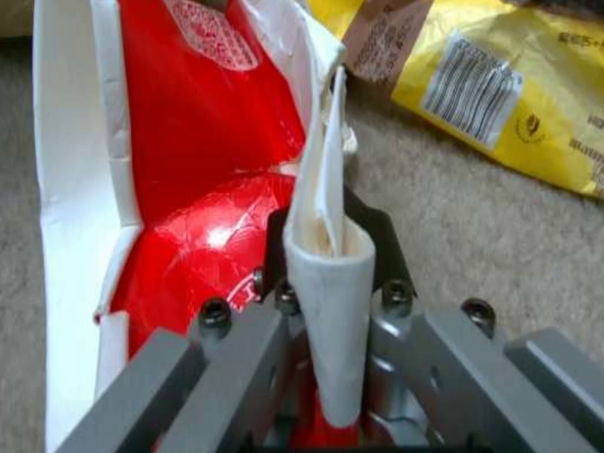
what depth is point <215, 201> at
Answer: 13.3 centimetres.
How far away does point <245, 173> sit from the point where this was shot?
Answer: 13.6 centimetres.
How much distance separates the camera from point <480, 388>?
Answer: 6.5 centimetres.
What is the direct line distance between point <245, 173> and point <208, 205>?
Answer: 1.6 centimetres.
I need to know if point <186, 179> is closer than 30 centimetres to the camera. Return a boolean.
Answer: True
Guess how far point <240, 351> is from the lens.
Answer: 7.3 centimetres.
